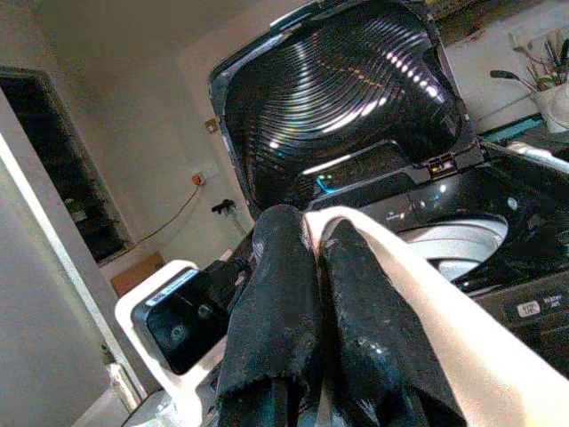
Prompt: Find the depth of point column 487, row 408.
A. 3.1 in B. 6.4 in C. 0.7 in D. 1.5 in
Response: A

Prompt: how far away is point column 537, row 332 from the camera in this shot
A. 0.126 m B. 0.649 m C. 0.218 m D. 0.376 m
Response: D

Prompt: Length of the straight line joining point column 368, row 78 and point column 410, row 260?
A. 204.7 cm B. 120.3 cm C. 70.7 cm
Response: C

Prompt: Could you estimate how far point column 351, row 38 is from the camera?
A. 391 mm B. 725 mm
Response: B

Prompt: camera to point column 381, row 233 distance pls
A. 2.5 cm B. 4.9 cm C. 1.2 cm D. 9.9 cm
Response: D

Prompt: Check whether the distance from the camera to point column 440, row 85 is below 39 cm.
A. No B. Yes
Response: A

